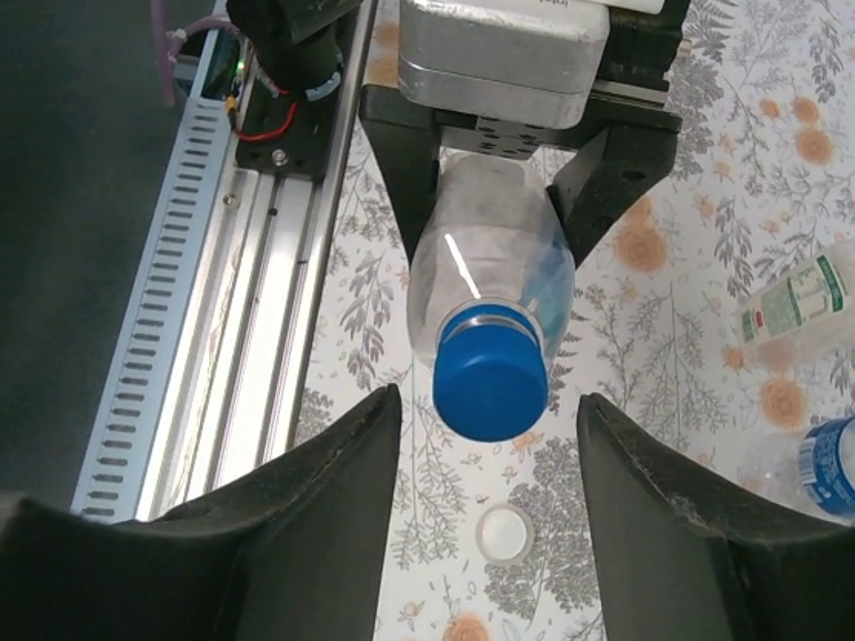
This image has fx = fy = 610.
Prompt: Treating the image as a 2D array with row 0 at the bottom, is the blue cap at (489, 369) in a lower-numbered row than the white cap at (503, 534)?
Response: no

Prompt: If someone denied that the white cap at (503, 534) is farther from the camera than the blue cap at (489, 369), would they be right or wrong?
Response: wrong

